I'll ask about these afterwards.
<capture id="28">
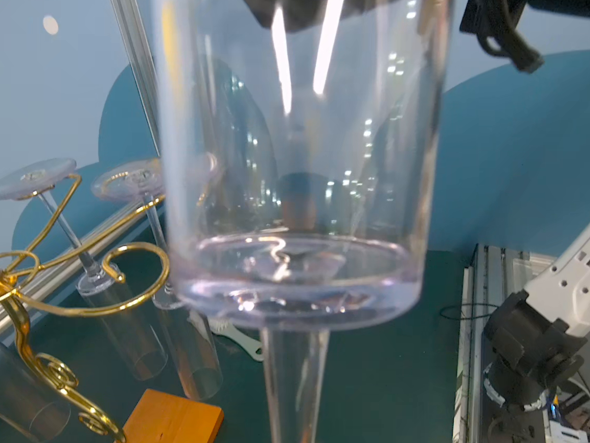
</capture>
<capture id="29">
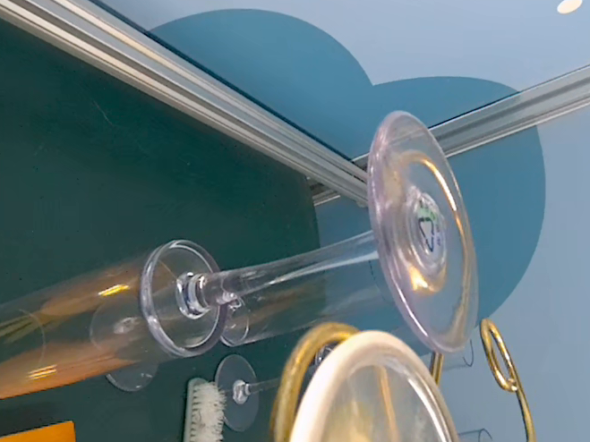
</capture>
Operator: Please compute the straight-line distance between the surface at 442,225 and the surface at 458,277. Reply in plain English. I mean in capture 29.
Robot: They're about 1.7 cm apart.
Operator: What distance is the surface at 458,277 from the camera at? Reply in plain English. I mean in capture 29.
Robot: Looks like 19.8 cm.
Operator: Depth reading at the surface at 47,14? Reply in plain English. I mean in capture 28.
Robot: Maybe 61.6 cm.
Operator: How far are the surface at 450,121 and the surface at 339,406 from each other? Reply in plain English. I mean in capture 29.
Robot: ~75.0 cm
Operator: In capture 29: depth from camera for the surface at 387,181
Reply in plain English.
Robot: Looks like 17.5 cm.
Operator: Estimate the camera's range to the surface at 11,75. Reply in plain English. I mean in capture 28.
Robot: I'd say 56.8 cm.
